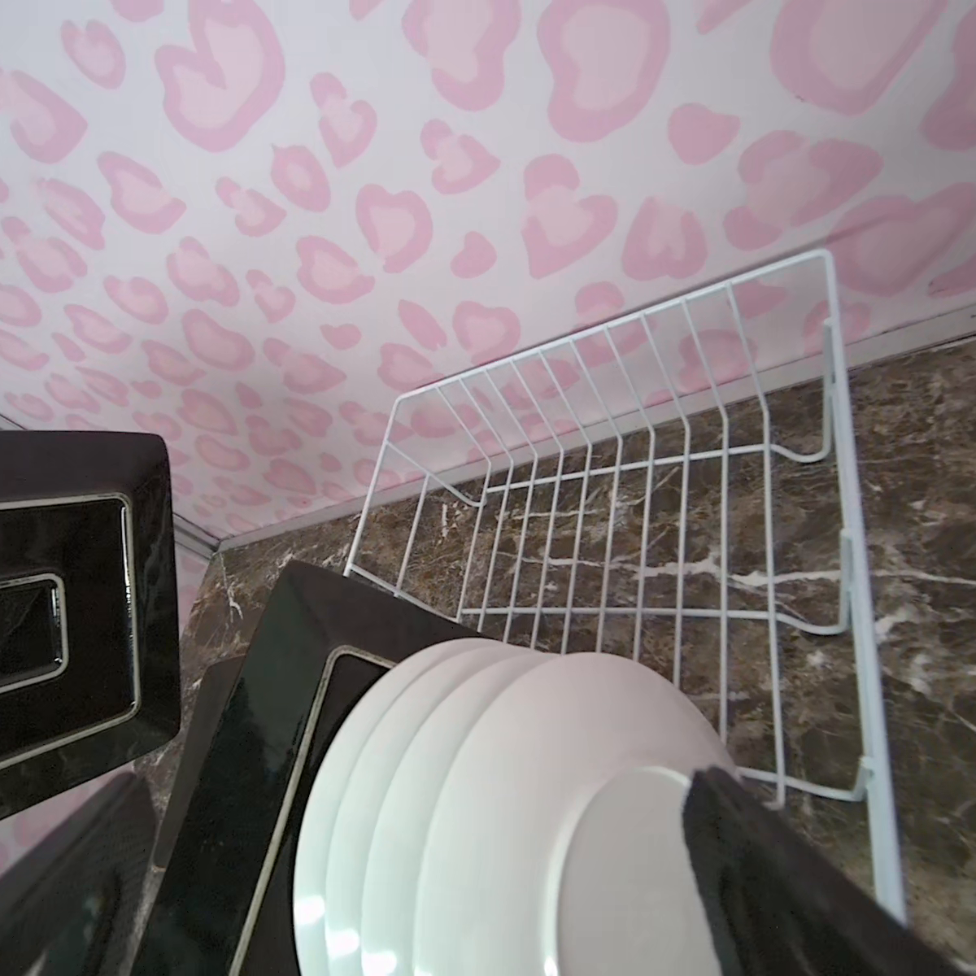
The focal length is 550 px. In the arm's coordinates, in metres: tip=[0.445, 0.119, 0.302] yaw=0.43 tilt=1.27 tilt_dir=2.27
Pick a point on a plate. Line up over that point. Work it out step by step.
Plate: pixel (590, 716)
Where the gripper would land: (796, 928)
Error right in the picture: about -0.030 m
Error up in the picture: about 0.064 m
Picture right, in the arm's axes = (cos(yaw), sin(yaw)) = (cos(0.43), sin(0.43)) = (0.909, 0.417)
Picture up, in the arm's axes = (-sin(yaw), cos(yaw)) = (-0.417, 0.909)
Move = error right * picture right + error up * picture up = -0.030 * (0.909, 0.417) + 0.064 * (-0.417, 0.909) = (-0.054, 0.046) m
Target = tip + move = (0.445, 0.119) + (-0.054, 0.046) = (0.391, 0.165) m
Distance to move = sqrt((-0.054)^2 + 0.046^2) = 0.071 m
Lined up before moving (within 0.02 m)? 0.071 >= 0.02, so no
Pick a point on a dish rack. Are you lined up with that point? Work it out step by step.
Dish rack: pixel (612, 435)
Where the gripper would land: (796, 928)
Error right in the picture: about -0.016 m
Error up in the picture: about 0.327 m
Picture right, in the arm's axes = (cos(yaw), sin(yaw)) = (cos(0.43), sin(0.43)) = (0.909, 0.417)
Picture up, in the arm's axes = (-sin(yaw), cos(yaw)) = (-0.417, 0.909)
Move = error right * picture right + error up * picture up = -0.016 * (0.909, 0.417) + 0.327 * (-0.417, 0.909) = (-0.151, 0.291) m
Target = tip + move = (0.445, 0.119) + (-0.151, 0.291) = (0.294, 0.410) m
Distance to move = sqrt((-0.151)^2 + 0.291^2) = 0.328 m
Lined up (within 0.02 m)? 0.328 >= 0.02, so no
